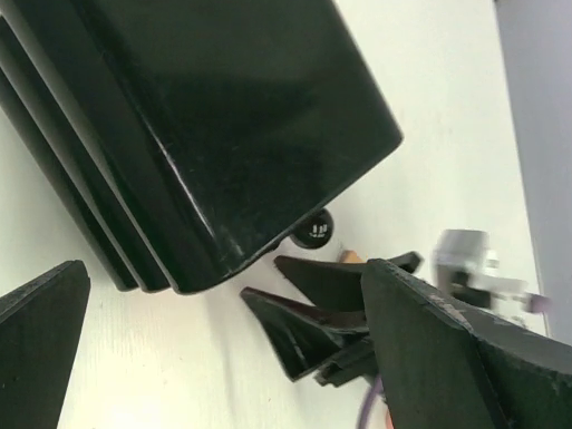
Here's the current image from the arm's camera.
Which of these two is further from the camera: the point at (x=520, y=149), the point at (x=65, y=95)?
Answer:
the point at (x=520, y=149)
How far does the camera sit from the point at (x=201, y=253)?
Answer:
24.9 centimeters
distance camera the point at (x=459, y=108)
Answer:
68.3 centimeters
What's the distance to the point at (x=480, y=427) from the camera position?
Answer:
8.6 centimeters
